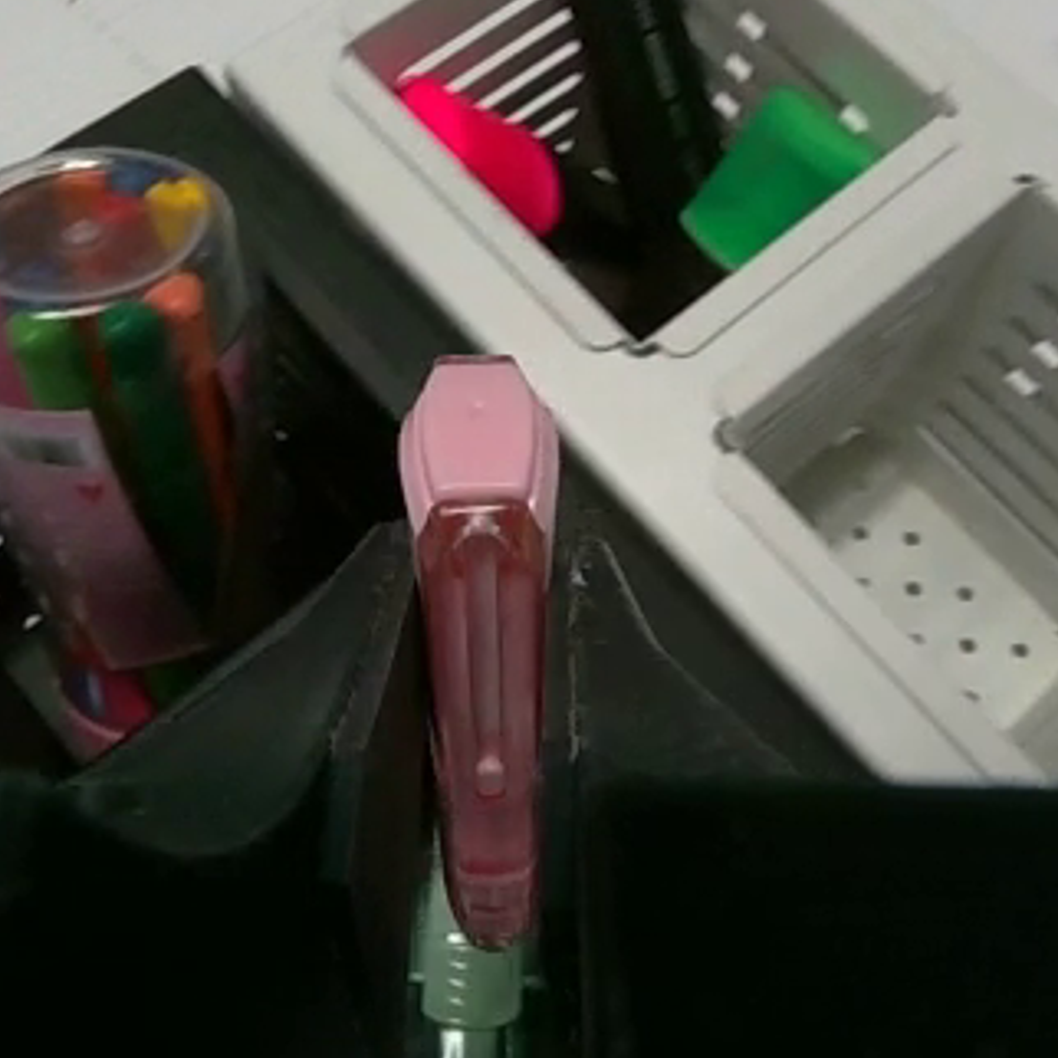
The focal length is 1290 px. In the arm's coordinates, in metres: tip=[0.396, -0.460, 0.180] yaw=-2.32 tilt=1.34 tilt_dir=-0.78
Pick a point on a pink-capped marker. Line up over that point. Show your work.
Pink-capped marker: at (481, 438)
Where the gripper would land: (493, 564)
Offset right in the picture ≈ -0.003 m
Offset up in the picture ≈ 0.003 m
Picture right, in the arm's axes = (cos(yaw), sin(yaw)) = (cos(-2.32), sin(-2.32)) = (-0.681, -0.732)
Picture up, in the arm's axes = (-sin(yaw), cos(yaw)) = (0.732, -0.681)
Move = offset right × picture right + offset up × picture up = -0.003 × (-0.681, -0.732) + 0.003 × (0.732, -0.681) = (0.004, 0.000) m
Target = tip + move = (0.396, -0.460) + (0.004, 0.000) = (0.400, -0.460) m
Distance to move = √(0.004² + 0.000²) = 0.004 m
Already lined up (within 0.02 m)? 0.004 < 0.02, so yes
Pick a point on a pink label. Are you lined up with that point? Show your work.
Pink label: at (50, 471)
Where the gripper would land: (493, 564)
Offset right in the picture ≈ -0.059 m
Offset up in the picture ≈ 0.021 m
Picture right, in the arm's axes = (cos(yaw), sin(yaw)) = (cos(-2.32), sin(-2.32)) = (-0.681, -0.732)
Picture up, in the arm's axes = (-sin(yaw), cos(yaw)) = (0.732, -0.681)
Move = offset right × picture right + offset up × picture up = -0.059 × (-0.681, -0.732) + 0.021 × (0.732, -0.681) = (0.056, 0.029) m
Target = tip + move = (0.396, -0.460) + (0.056, 0.029) = (0.452, -0.431) m
Distance to move = √(0.056² + 0.029²) = 0.063 m
Lined up (within 0.02 m)? 0.063 ≥ 0.02, so no
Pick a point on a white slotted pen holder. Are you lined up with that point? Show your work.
White slotted pen holder: at (993, 455)
Where the gripper would land: (493, 564)
Offset right in the picture ≈ 0.114 m
Offset up in the picture ≈ 0.065 m
Picture right, in the arm's axes = (cos(yaw), sin(yaw)) = (cos(-2.32), sin(-2.32)) = (-0.681, -0.732)
Picture up, in the arm's axes = (-sin(yaw), cos(yaw)) = (0.732, -0.681)
Move = offset right × picture right + offset up × picture up = 0.114 × (-0.681, -0.732) + 0.065 × (0.732, -0.681) = (-0.030, -0.128) m
Target = tip + move = (0.396, -0.460) + (-0.030, -0.128) = (0.366, -0.588) m
Distance to move = √((-0.030)² + (-0.128)²) = 0.131 m
Lined up (within 0.02 m)? 0.131 ≥ 0.02, so no
